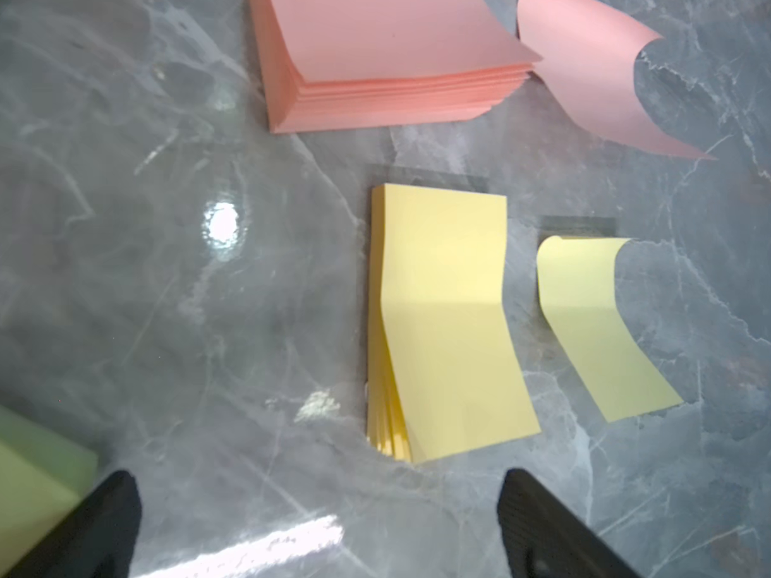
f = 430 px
If the photo were cut vertically halfway between the thin pink paper page at x=590, y=40 and the creased yellow page at x=459, y=384, would the thin pink paper page at x=590, y=40 be on the left or right piece?
right
If a wiper moved leftward across the whole photo, which would it pass later, the thin pink paper page at x=590, y=40 or the creased yellow page at x=459, y=384?
the creased yellow page
If the photo is revealed on screen with a downward wipe, which of the creased yellow page at x=459, y=384 or the thin pink paper page at x=590, y=40 shows up first?
the thin pink paper page
